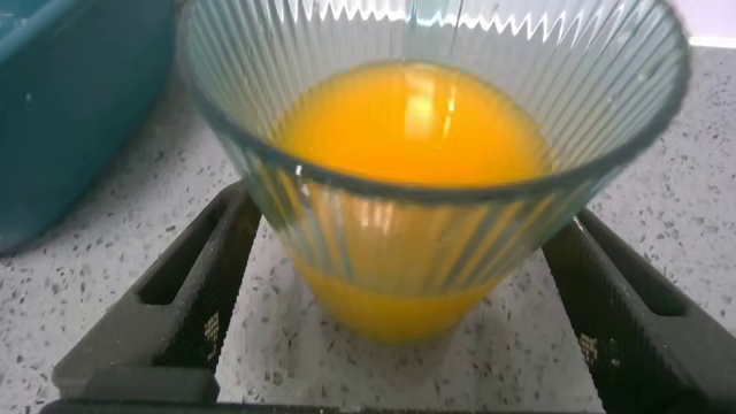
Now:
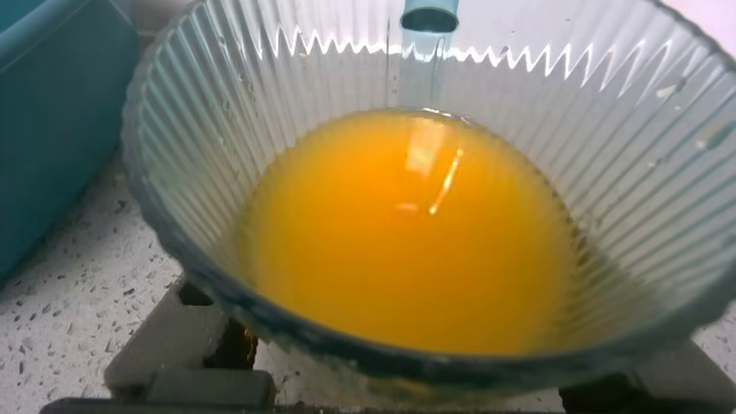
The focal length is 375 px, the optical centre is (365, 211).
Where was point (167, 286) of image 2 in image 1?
hidden
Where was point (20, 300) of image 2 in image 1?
[76, 233]
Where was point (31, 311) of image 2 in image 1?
[87, 242]
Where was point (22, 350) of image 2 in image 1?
[82, 273]
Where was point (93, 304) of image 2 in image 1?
[140, 237]
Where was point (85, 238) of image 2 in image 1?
[130, 183]
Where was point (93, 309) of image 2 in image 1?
[140, 242]
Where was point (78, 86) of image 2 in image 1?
[128, 40]
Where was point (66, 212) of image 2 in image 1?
[111, 159]
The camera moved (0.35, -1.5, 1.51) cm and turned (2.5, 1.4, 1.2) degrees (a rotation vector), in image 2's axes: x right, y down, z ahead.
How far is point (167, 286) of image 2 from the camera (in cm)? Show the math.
Match in image 1: hidden, so can't triangulate
Estimated depth ≈ 14.4 cm
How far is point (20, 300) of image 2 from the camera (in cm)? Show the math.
Match in image 1: (76, 233)
Lens distortion: small
With the camera's turn undone = (76, 233) rotated by (-2.5, -1.4, -1.2) degrees = (61, 256)
Disparity in y = 256 − 300 = -44 px
Pixels from centre = 256 − 211 = 45 px
Depth = (focal length × move down − pixels from centre × move ahead) ÷ disparity = (375 × (-1.5) − 45 × 1.51) ÷ (-44) = (-562.5 − 67.95) ÷ (-44) = -630.45 ÷ (-44) = 14.3 cm
